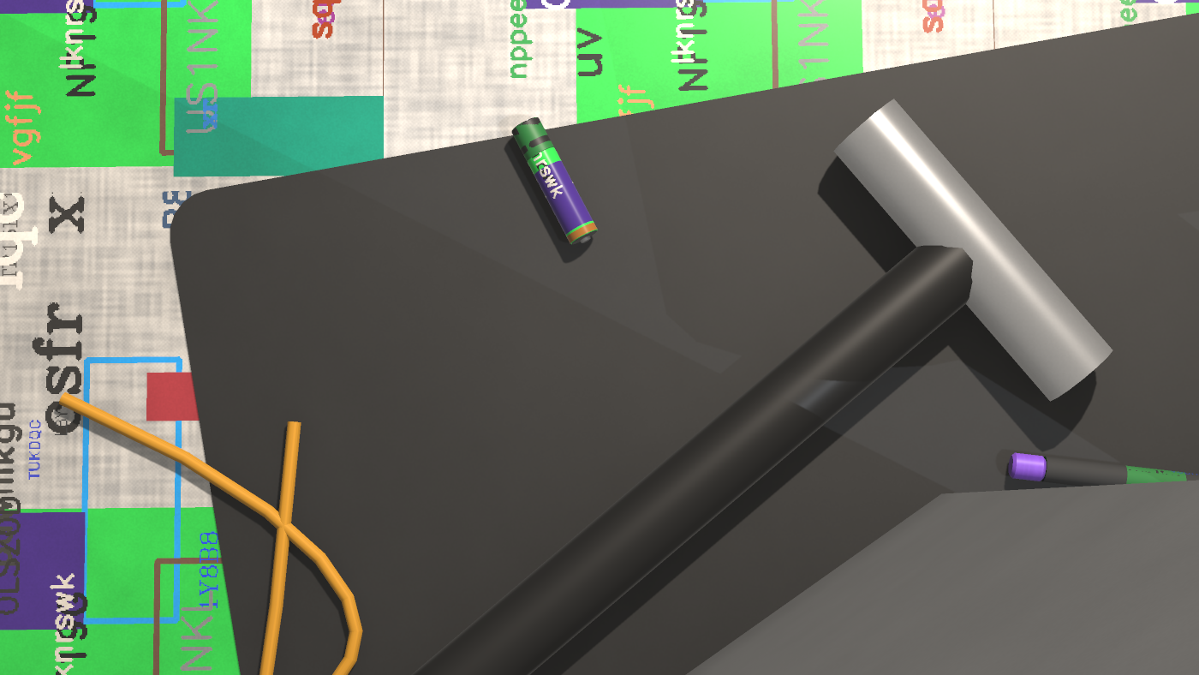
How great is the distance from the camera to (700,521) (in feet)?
2.02

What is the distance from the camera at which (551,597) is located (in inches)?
23.88

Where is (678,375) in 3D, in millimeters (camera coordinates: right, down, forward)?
(27, 13, 639)

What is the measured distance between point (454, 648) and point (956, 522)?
0.564 feet

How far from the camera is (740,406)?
0.62m

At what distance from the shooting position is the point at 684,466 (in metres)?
0.61

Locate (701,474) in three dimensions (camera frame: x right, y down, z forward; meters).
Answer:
(0.033, 0.044, 0.610)

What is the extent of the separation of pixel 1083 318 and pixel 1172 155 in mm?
72

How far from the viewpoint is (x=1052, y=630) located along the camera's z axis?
1.061ft

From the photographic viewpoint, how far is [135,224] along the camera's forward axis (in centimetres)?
64.4

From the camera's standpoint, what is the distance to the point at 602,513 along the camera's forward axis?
621 mm

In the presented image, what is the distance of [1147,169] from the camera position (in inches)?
25.41

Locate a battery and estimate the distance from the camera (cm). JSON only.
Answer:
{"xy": [554, 181], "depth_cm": 63.4}

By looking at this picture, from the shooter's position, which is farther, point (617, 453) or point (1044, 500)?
point (617, 453)

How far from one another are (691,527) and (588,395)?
0.06m

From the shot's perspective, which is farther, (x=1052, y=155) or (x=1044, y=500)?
(x=1052, y=155)

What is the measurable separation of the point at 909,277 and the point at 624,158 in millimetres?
106
